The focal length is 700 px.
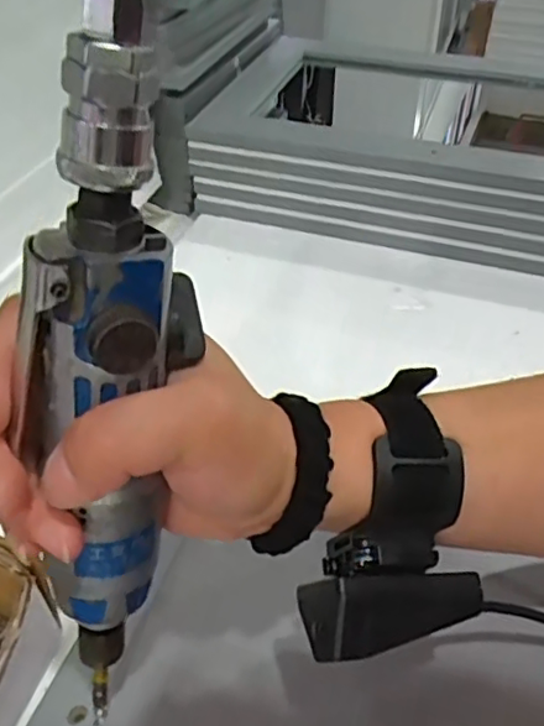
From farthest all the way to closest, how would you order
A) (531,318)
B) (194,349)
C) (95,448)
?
1. (531,318)
2. (194,349)
3. (95,448)

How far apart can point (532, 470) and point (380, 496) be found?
63 millimetres

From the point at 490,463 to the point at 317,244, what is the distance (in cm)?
41.7

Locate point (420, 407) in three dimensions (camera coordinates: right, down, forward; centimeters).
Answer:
(5.8, 1.7, 27.4)

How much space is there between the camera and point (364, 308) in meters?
0.562

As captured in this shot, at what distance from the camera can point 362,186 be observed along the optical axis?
0.604 m

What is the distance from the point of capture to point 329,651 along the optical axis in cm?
26.0

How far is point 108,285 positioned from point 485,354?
1.298ft

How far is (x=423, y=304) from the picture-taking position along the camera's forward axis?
57.2cm

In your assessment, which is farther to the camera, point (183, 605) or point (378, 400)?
point (183, 605)

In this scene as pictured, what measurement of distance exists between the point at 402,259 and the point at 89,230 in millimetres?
480

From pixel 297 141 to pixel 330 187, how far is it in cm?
4.9

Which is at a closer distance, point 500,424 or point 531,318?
point 500,424

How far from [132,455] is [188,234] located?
0.518 meters

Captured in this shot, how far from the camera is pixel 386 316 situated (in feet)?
1.833

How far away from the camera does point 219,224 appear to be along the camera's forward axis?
2.218 feet

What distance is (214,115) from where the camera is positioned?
0.613 m

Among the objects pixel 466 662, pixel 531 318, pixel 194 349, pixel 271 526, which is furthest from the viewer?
pixel 531 318

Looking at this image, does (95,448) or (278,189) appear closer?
(95,448)

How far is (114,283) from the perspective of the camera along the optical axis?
0.612 feet

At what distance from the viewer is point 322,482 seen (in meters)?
0.245

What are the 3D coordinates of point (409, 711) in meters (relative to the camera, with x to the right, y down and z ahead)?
(0.062, 0.156, 0.317)

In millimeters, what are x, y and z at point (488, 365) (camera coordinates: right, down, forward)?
(161, 2, 520)
